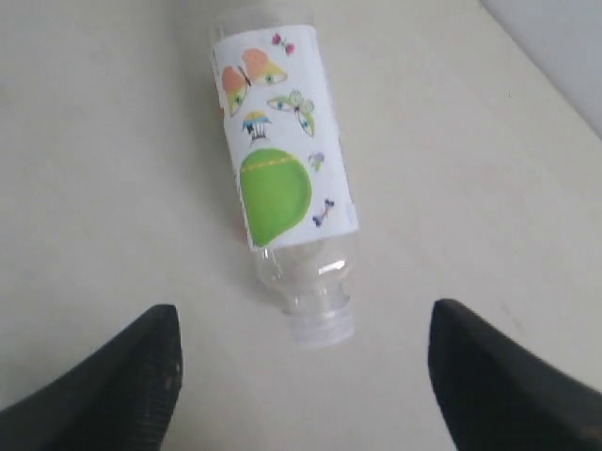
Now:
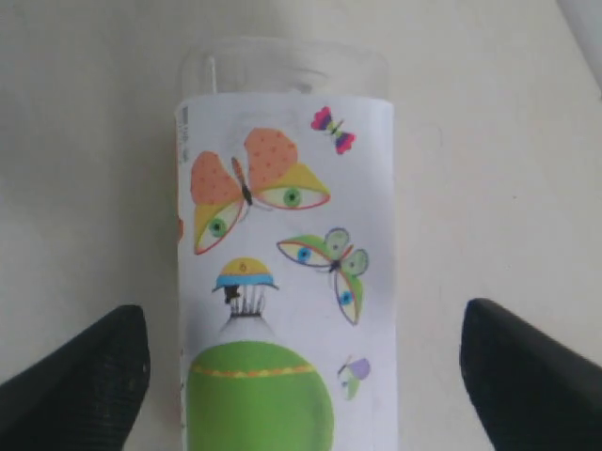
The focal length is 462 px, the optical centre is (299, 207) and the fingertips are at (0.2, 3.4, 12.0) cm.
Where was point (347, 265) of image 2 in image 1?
[303, 108]
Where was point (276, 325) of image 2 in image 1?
[273, 140]
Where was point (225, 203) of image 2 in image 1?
[239, 87]
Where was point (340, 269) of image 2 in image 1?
[299, 110]
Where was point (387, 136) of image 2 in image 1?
[313, 43]
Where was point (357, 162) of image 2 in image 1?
[298, 57]
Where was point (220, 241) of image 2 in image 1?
[240, 106]
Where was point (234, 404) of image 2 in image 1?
[261, 179]
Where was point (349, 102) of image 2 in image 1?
[288, 28]
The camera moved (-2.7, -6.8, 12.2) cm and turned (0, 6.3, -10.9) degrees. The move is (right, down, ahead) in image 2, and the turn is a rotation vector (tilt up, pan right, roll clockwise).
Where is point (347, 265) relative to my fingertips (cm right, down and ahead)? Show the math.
In image 1: (303, 108)
Lens distortion: small
Corrected for the turn = (303, 108) rotated by (0, -6.3, 10.9) degrees = (271, 105)
Shift in y = 105 - 265 = -160 px
Pixels from centre = 105 - 207 = -102 px
Depth = (focal length * move down - pixels from centre * move ahead) / shift = (462 * (-6.8) - (-102) * 12.2) / (-160) = (-3141.6 - (-1244.4)) / (-160) = -1897.2 / (-160) = 11.9 cm
Right of the camera = (x - centre x) * depth / focal length = (347 - 299) * 11.9 / 462 = 1.2 cm
Down from the camera = (y - centre y) * depth / focal length = (265 - 207) * 11.9 / 462 = 1.5 cm
From the fingertips = (right, down, depth) - fingertips = (1.2, 1.5, 11.9) - (0.2, 3.4, 12.0) = (1.0, -1.9, -0.1) cm
Would the fingertips close on that exact spot? no
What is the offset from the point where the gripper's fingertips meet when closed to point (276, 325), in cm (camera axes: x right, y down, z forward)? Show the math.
In image 1: (273, 140)
Lens distortion: small
Corrected for the turn = (273, 140) rotated by (0, -6.3, 10.9) degrees = (235, 131)
Shift in y = 131 - 325 = -194 px
Pixels from centre = 131 - 207 = -76 px
Depth = (focal length * move down - pixels from centre * move ahead) / shift = (462 * (-6.8) - (-76) * 12.2) / (-194) = (-3141.6 - (-927.2)) / (-194) = -2214.4 / (-194) = 11.4 cm
Right of the camera = (x - centre x) * depth / focal length = (276 - 299) * 11.4 / 462 = -0.6 cm
Down from the camera = (y - centre y) * depth / focal length = (325 - 207) * 11.4 / 462 = 2.9 cm
From the fingertips = (right, down, depth) - fingertips = (-0.6, 2.9, 11.4) - (0.2, 3.4, 12.0) = (-0.8, -0.5, -0.6) cm
Would the fingertips close on that exact spot? yes
